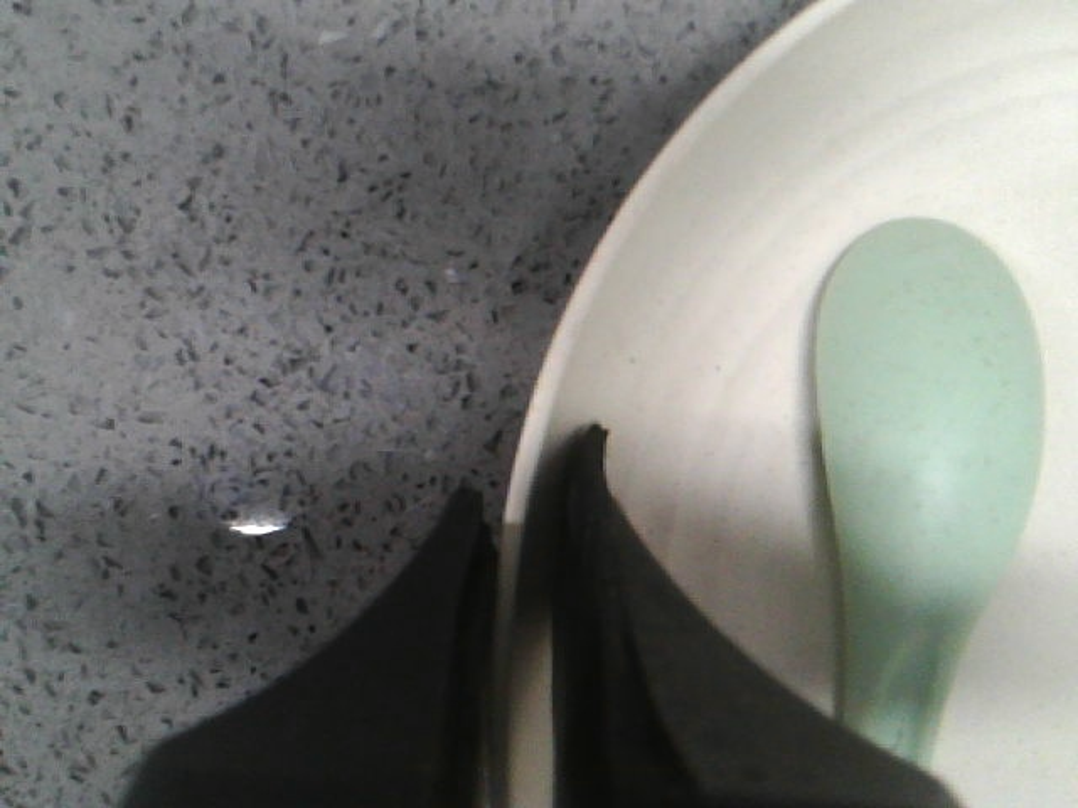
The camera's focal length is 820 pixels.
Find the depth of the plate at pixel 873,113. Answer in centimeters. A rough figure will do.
14 centimeters
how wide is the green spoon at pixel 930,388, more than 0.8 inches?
yes
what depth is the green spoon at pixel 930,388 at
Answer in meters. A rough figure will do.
0.15 meters
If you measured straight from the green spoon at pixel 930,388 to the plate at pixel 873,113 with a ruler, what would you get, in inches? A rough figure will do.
2 inches
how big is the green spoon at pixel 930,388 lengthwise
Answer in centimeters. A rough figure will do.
10 centimeters
